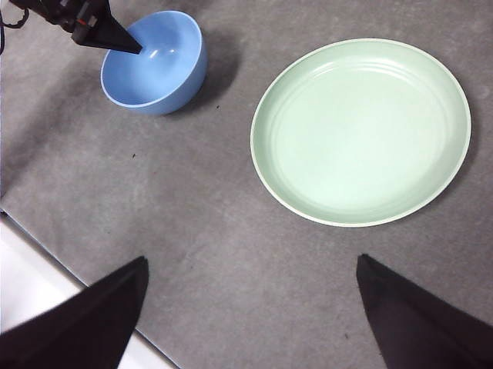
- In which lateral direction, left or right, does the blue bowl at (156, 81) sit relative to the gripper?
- Confirmed: left.
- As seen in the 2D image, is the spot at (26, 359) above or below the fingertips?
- The spot at (26, 359) appears below the fingertips in the 2D image.
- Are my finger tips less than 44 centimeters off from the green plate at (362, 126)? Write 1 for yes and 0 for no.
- 1
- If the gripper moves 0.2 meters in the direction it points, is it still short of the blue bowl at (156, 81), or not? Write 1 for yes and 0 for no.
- 1
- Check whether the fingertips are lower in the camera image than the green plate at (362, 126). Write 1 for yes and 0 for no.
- 1.
